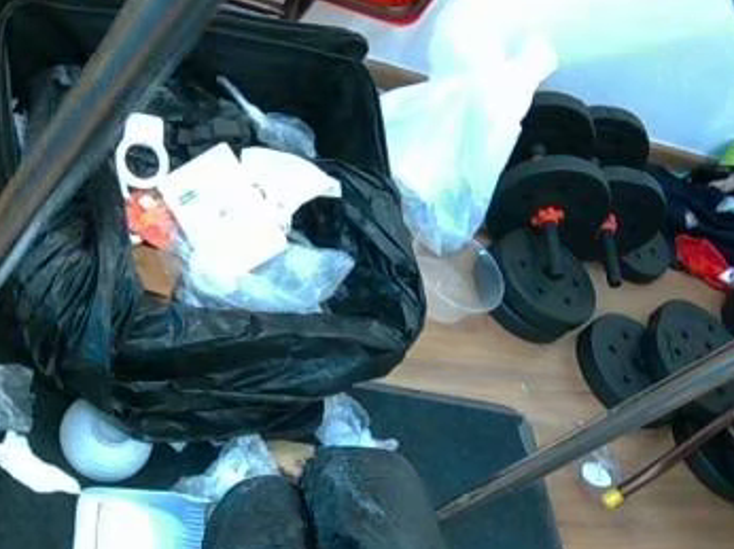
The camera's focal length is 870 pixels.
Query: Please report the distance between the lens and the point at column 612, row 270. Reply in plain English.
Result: The point at column 612, row 270 sits 1.442 m from the camera.
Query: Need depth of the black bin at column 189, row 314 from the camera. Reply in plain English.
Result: In this image, the depth of the black bin at column 189, row 314 is roughly 0.829 m.
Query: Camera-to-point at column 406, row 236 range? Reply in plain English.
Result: From the look of it, the point at column 406, row 236 is 1.021 m from the camera.
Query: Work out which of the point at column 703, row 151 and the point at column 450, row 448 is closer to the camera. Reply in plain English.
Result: Looking at the point at column 703, row 151 and the point at column 450, row 448, the camera sits closer to the point at column 450, row 448.
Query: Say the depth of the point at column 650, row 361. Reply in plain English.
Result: The estimated depth of the point at column 650, row 361 from the camera is 1.430 m.
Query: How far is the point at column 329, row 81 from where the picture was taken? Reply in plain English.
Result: From where the picture was taken, the point at column 329, row 81 is about 1.055 m away.
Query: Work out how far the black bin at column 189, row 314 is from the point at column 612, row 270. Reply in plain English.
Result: Between the black bin at column 189, row 314 and the point at column 612, row 270, the distance is 0.833 m.
